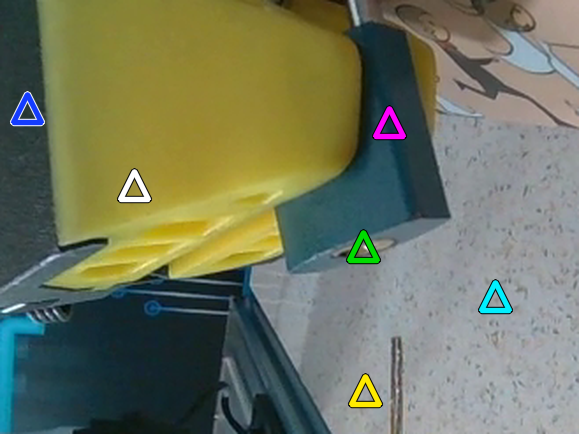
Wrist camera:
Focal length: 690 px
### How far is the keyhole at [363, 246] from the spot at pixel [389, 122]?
15 millimetres

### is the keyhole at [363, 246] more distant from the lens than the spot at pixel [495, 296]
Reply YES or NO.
NO

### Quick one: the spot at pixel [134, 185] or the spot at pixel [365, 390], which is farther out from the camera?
The spot at pixel [365, 390]

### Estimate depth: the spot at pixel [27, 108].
86 millimetres

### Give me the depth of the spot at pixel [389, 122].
76 millimetres

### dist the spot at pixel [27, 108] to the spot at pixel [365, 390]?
327 millimetres

